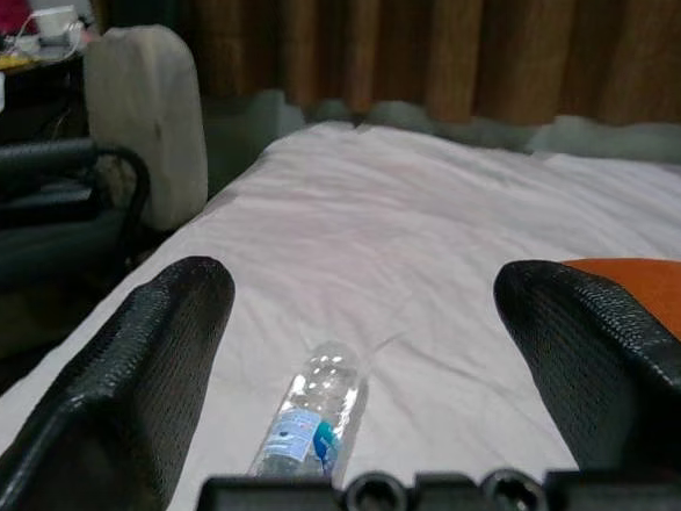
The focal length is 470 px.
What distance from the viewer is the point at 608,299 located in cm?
7.5

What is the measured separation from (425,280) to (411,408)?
201mm

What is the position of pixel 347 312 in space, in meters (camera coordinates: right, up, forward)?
(0.007, -0.063, 0.525)

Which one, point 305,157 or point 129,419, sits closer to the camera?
point 129,419

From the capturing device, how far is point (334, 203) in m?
0.76

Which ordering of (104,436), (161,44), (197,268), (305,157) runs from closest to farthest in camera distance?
(104,436) < (197,268) < (161,44) < (305,157)

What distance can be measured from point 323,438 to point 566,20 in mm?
825

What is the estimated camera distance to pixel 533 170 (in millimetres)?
887

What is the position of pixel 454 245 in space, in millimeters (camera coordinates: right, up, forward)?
(159, 14, 661)

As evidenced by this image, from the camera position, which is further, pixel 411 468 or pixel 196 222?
pixel 196 222

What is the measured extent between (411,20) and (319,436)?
0.82 meters

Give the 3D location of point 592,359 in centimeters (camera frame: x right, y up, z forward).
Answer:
(3.8, -1.6, 7.1)

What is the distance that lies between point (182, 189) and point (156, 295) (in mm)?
685

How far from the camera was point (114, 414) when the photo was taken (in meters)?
0.06

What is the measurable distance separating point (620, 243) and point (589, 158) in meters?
0.33

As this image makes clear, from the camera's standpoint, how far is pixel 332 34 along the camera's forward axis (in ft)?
3.10

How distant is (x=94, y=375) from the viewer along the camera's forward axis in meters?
0.06

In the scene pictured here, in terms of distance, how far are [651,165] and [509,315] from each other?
39.98 inches

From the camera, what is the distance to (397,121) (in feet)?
3.27

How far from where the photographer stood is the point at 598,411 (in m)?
0.07

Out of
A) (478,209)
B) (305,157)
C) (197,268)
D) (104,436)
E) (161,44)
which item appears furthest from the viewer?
(305,157)

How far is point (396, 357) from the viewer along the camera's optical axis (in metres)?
0.47

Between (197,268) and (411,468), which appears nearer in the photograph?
(197,268)
